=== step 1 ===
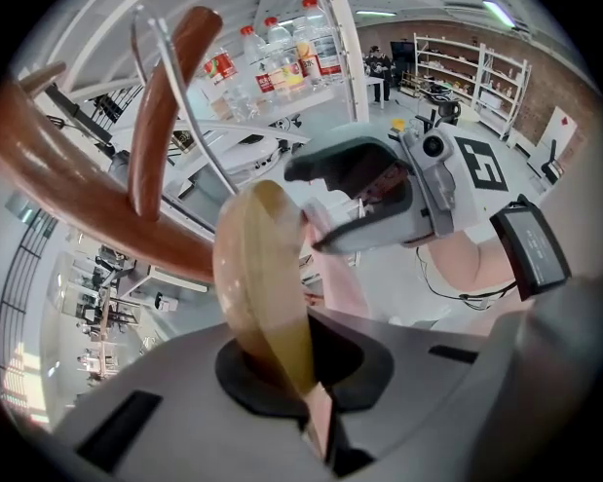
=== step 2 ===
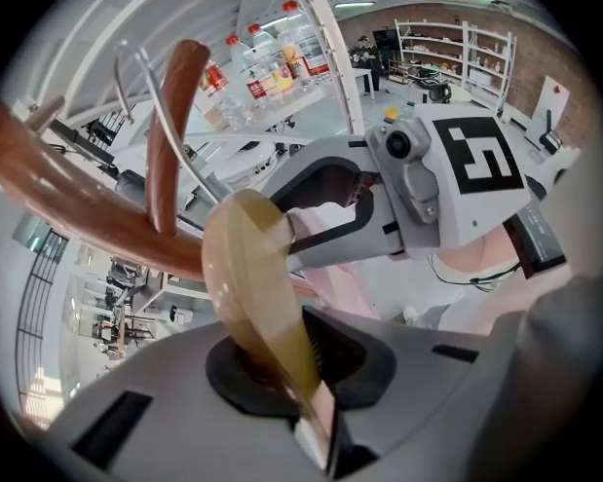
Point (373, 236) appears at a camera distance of 9.6 centimetres.
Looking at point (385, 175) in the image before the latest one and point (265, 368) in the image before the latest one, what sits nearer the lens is point (265, 368) in the image before the latest one.
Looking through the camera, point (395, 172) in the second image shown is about 8.5 centimetres away.
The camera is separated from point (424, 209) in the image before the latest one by 8.9 centimetres.
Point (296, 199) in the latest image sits 12.5 centimetres from the camera.
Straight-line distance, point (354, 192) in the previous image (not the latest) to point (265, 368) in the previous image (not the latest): 15.6 centimetres.
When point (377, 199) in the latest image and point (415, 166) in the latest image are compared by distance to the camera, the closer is point (415, 166) in the latest image.
